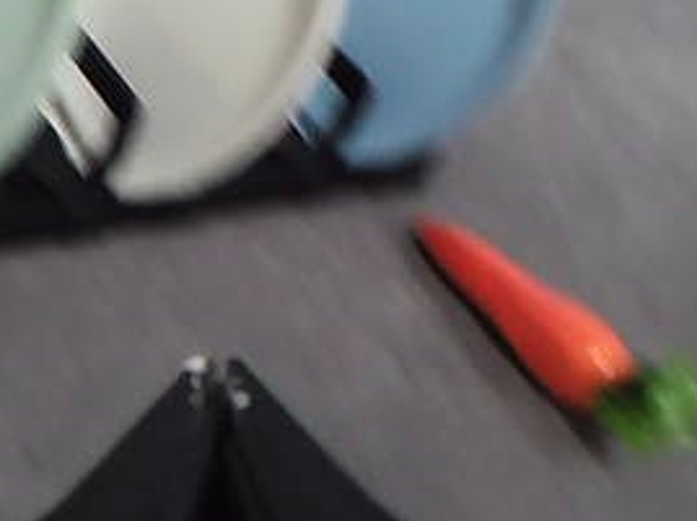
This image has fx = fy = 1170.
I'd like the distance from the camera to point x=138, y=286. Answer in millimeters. 533 mm.
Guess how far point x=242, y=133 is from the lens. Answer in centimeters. 50.7 cm.
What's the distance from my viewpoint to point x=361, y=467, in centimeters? 49.7 cm.
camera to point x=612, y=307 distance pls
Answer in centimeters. 65.3 cm.
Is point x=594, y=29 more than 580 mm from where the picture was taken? Yes.
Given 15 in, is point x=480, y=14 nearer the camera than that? No.
